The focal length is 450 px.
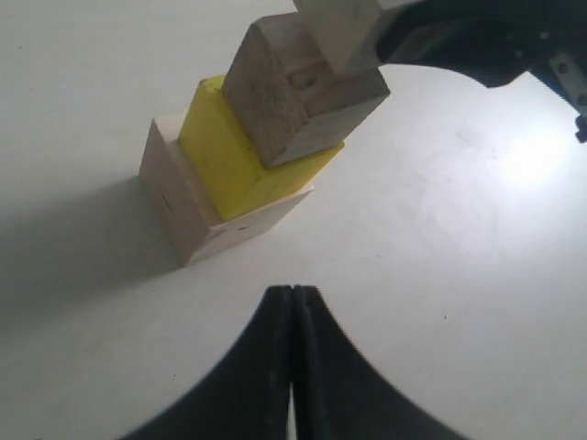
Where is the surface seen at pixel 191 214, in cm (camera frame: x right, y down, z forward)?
(-6.1, 0.9, 27.6)

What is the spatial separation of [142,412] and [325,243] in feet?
0.60

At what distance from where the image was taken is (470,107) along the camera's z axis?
0.54 metres

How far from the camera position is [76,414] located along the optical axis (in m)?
0.27

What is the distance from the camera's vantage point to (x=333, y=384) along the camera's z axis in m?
0.07

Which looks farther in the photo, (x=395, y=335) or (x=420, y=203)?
(x=420, y=203)

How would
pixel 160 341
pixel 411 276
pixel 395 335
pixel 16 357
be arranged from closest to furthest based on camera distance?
pixel 16 357
pixel 160 341
pixel 395 335
pixel 411 276

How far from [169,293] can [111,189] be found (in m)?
0.09

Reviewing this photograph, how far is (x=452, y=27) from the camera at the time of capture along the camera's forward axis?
6.17 inches

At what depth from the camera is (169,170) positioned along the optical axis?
28.2cm

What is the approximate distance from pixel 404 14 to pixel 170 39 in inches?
11.90

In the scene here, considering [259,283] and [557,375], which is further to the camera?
[557,375]

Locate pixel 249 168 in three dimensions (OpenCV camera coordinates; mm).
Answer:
(-20, -15, 219)

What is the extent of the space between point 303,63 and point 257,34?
0.02m

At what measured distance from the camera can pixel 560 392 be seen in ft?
1.37

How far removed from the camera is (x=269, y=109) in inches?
7.84

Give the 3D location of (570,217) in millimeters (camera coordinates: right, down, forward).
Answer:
(321, 21, 527)

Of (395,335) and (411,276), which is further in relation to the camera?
(411,276)

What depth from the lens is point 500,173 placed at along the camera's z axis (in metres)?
0.51

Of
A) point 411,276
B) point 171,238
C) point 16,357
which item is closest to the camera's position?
point 16,357

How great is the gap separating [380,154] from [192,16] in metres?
0.22

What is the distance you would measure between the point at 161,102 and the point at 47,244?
0.14m

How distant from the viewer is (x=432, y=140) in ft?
1.60
